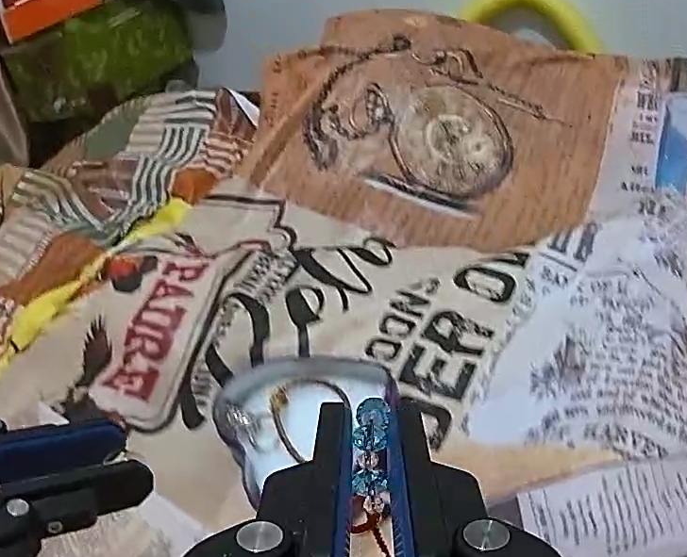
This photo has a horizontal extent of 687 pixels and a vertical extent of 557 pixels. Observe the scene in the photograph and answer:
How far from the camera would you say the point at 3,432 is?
0.567 feet

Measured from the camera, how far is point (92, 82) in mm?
1425

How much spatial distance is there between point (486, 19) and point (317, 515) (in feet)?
4.598

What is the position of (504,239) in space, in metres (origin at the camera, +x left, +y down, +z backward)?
(-0.148, -0.036, -0.522)

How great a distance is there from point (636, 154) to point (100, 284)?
0.558 metres

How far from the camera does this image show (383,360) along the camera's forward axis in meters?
0.349

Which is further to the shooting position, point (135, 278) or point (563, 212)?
point (563, 212)

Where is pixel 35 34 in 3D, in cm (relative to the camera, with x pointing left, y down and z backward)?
(85.0, -66.9, -134.2)

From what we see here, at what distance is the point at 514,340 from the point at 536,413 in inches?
2.18

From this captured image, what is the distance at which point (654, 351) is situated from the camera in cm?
30.6

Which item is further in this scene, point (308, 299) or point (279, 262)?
point (279, 262)

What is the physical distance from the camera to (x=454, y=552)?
0.077 meters

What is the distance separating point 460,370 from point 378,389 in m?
0.057

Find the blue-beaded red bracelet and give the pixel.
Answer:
(373,444)

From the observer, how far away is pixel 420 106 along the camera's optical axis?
1.946ft

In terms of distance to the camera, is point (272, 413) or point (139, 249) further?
point (139, 249)

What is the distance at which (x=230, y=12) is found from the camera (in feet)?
5.307

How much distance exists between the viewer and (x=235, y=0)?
158.0cm
